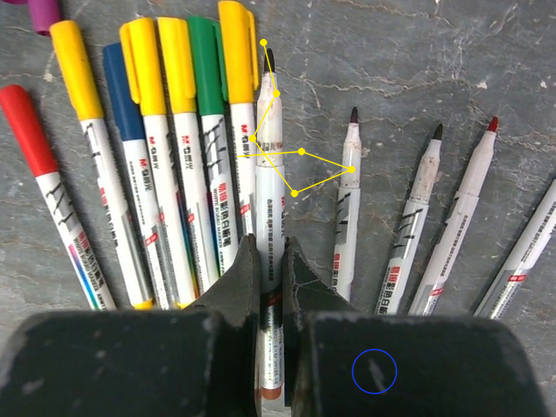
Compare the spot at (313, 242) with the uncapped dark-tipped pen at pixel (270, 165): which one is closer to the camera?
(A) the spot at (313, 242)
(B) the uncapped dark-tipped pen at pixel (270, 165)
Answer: B
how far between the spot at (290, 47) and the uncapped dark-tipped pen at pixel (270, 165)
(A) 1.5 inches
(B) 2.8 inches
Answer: B
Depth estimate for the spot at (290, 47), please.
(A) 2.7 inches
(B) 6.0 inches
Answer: B
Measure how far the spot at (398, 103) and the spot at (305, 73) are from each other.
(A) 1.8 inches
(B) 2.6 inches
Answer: A
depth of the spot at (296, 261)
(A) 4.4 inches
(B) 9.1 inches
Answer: A
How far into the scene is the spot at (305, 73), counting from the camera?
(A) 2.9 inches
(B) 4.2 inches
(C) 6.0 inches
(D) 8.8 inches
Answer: C
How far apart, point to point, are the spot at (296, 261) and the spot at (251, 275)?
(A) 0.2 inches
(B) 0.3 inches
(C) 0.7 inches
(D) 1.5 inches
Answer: C
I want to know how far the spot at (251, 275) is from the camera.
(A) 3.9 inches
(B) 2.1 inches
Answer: A
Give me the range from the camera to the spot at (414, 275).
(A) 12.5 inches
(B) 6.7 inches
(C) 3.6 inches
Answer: B
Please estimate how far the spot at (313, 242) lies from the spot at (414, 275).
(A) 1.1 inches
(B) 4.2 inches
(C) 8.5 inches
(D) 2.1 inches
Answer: D
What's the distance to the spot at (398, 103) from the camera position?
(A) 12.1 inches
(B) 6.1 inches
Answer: B
